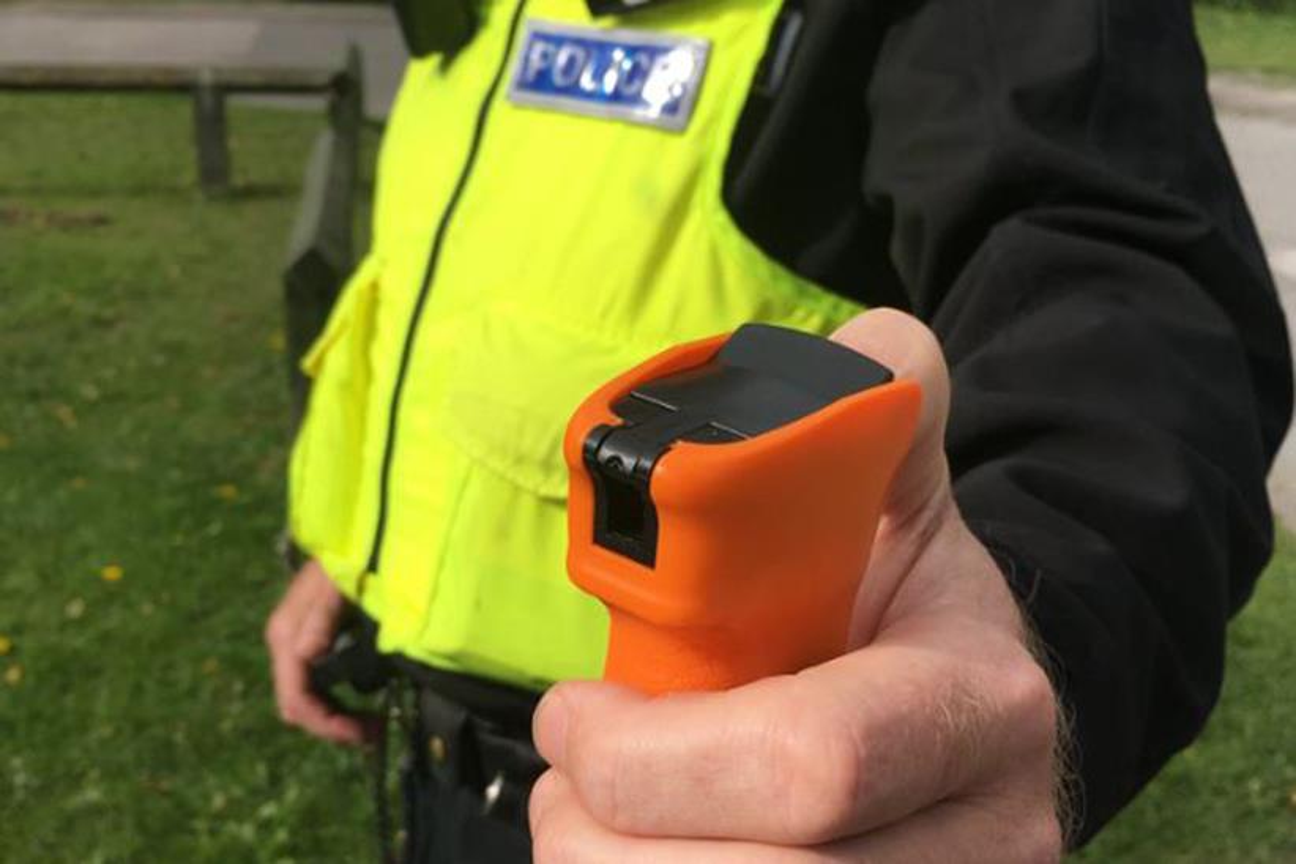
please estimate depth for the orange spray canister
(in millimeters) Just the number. 375
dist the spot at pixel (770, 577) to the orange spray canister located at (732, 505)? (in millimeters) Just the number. 17
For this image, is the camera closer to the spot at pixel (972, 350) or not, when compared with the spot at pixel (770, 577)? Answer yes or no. no
